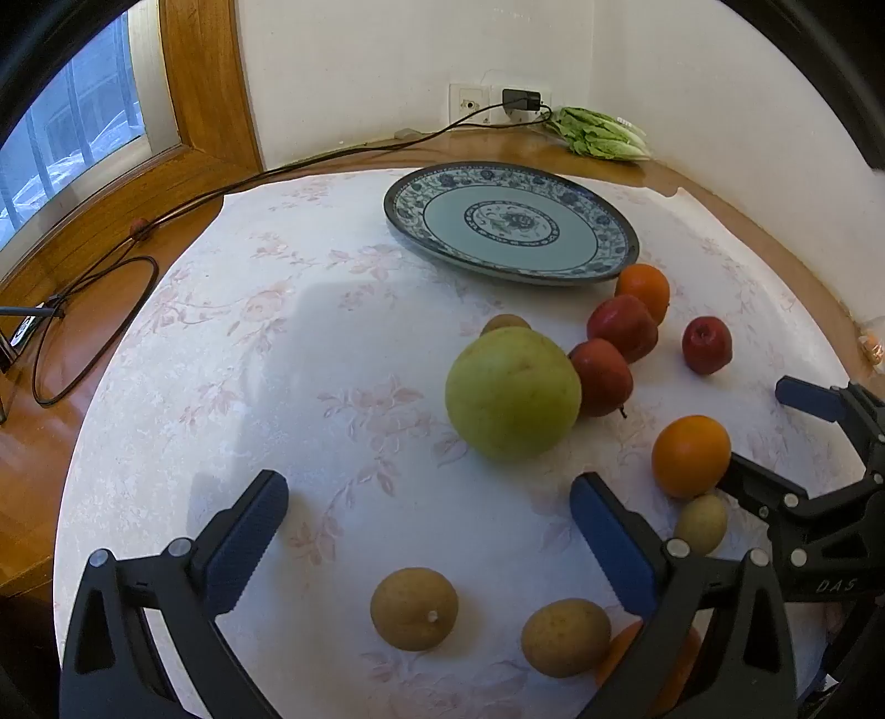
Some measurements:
Prompt: How long would a straight line from the yellow-green fruit at (511, 387) to the red apple at (705, 340) be?
[A] 125mm
[B] 65mm
Response: [A] 125mm

Prompt: Range to the blue-patterned plate at (518, 223)?
[A] 218mm
[B] 118mm
Response: [A] 218mm

Prompt: What's the minimum gripper opening that fits around the yellow-green fruit at (511, 387)?
[A] 41mm
[B] 11mm
[C] 17mm
[D] 26mm
Response: [A] 41mm

